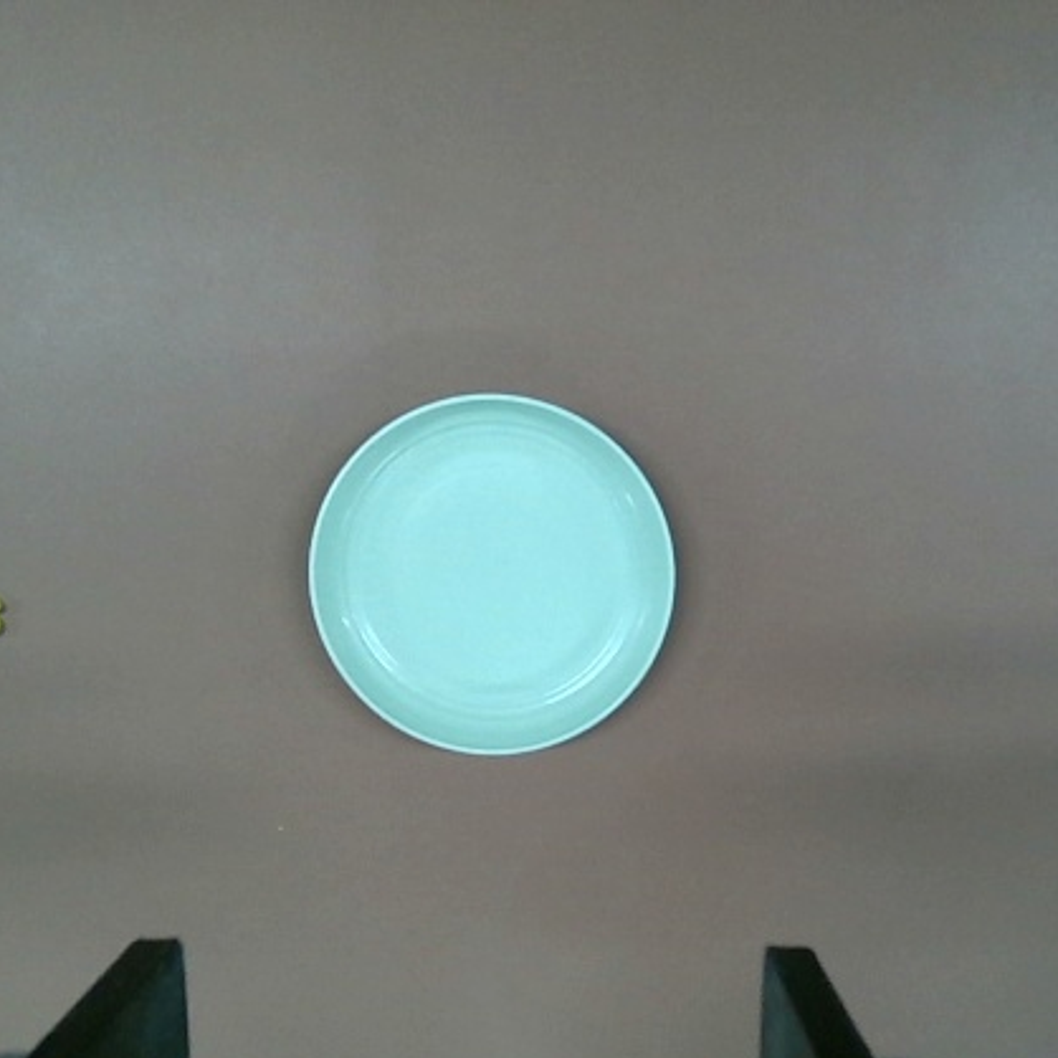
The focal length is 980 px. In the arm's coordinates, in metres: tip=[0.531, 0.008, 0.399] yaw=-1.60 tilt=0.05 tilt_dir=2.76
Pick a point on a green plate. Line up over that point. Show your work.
Green plate: at (494, 573)
Going straight down, the gripper lands at: (534, 601)
Gap right in the picture ≈ -0.022 m
Gap up in the picture ≈ 0.016 m
Picture right, in the arm's axes = (cos(yaw), sin(yaw)) = (cos(-1.60), sin(-1.60)) = (-0.029, -1.000)
Picture up, in the arm's axes = (-sin(yaw), cos(yaw)) = (1.000, -0.029)
Move = gap right × picture right + gap up × picture up = -0.022 × (-0.029, -1.000) + 0.016 × (1.000, -0.029) = (0.017, 0.022) m
Target = tip + move = (0.531, 0.008) + (0.017, 0.022) = (0.548, 0.030) m
Distance to move = √(0.017² + 0.022²) = 0.028 m
Already lined up (within 0.02 m)? 0.028 ≥ 0.02, so no
